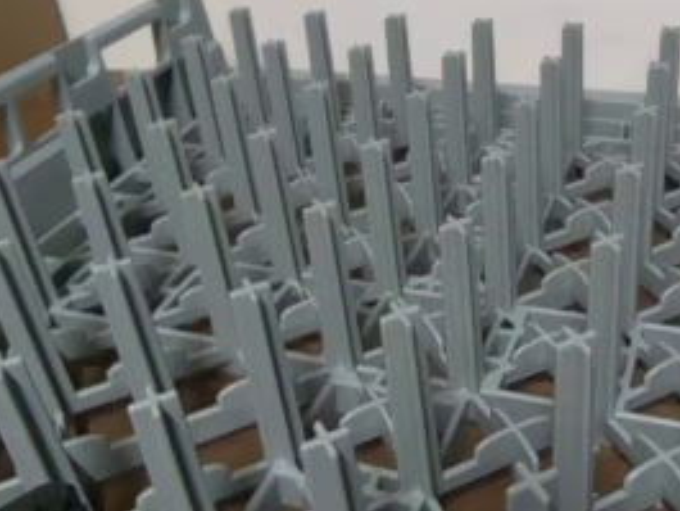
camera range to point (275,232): 419 millimetres
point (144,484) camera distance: 327 millimetres
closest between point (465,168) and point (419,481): point (419,481)
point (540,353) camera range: 338 millimetres
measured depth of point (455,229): 286 millimetres
